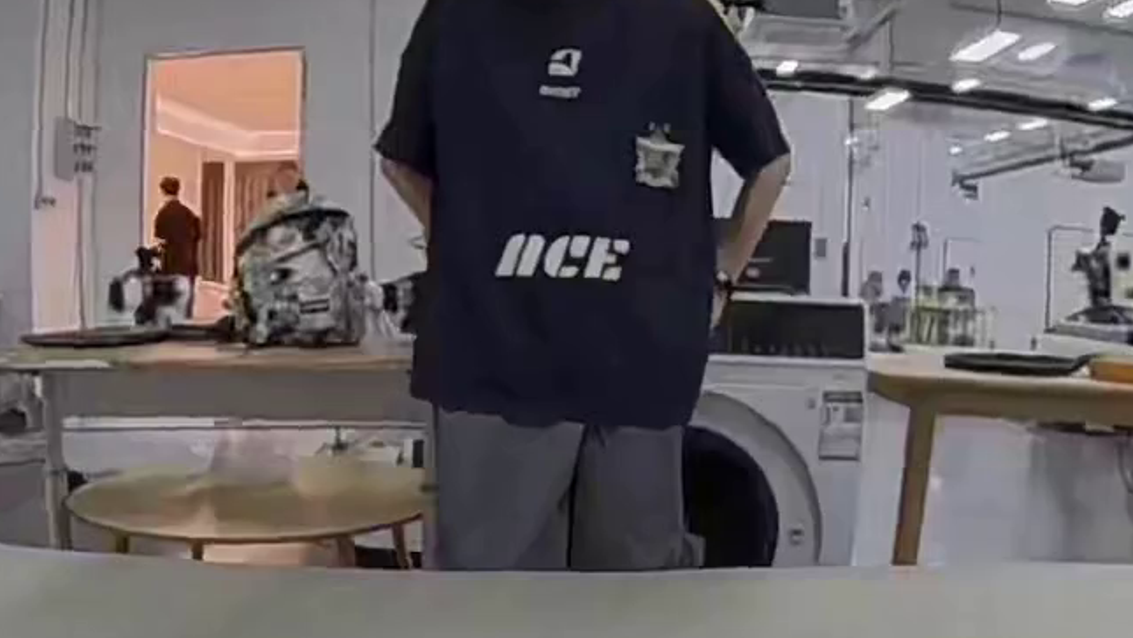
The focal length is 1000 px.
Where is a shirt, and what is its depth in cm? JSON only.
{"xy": [564, 116], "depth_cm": 126.4}
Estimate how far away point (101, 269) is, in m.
6.199
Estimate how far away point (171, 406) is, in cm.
167.2
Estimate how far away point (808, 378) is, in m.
1.460
